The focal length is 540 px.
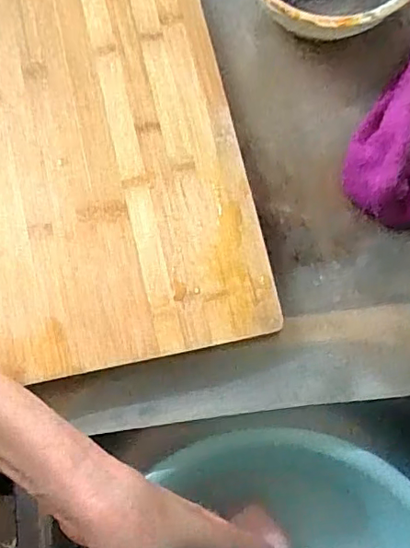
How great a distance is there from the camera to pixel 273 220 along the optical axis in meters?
0.483

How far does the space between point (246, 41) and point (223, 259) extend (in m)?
0.200

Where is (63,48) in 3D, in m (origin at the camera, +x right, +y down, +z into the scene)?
(-0.123, -0.183, 0.507)

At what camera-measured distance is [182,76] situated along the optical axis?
1.670ft

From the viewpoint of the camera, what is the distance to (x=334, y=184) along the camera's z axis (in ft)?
1.585

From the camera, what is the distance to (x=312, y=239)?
474mm

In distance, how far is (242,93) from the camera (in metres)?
0.514

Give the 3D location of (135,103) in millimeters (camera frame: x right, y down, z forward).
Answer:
(-61, -135, 495)

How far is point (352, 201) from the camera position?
0.476m

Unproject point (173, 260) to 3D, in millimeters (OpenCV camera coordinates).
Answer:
(-26, -7, 440)

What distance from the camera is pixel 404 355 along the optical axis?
1.455 ft

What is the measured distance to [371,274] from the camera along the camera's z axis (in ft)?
1.525

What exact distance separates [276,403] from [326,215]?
16.2cm

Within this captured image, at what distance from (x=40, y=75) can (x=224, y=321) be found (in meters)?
0.264

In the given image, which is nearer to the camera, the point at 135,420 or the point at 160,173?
the point at 135,420

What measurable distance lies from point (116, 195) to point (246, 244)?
0.369ft

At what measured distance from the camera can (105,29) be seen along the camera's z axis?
516 millimetres

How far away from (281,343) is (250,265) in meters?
0.067

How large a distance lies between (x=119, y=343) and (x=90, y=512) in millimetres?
197

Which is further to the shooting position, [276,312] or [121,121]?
[121,121]
